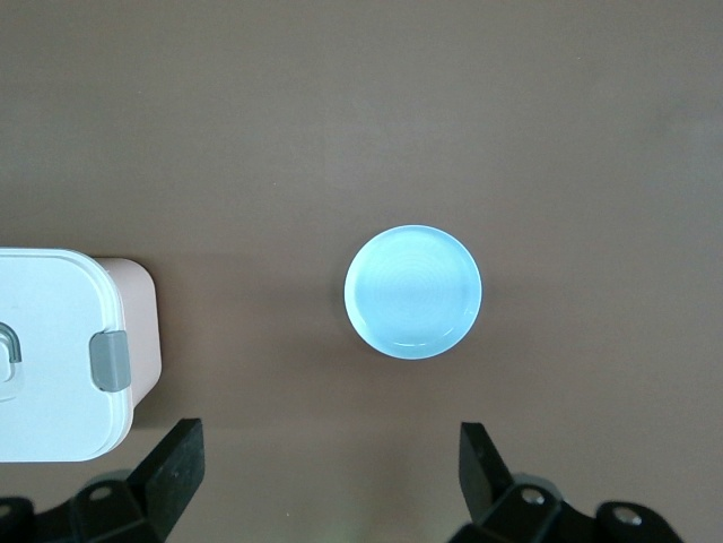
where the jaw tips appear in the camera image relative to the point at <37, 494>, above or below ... above
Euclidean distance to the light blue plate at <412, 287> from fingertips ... 44.5 cm
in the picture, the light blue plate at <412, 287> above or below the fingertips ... above
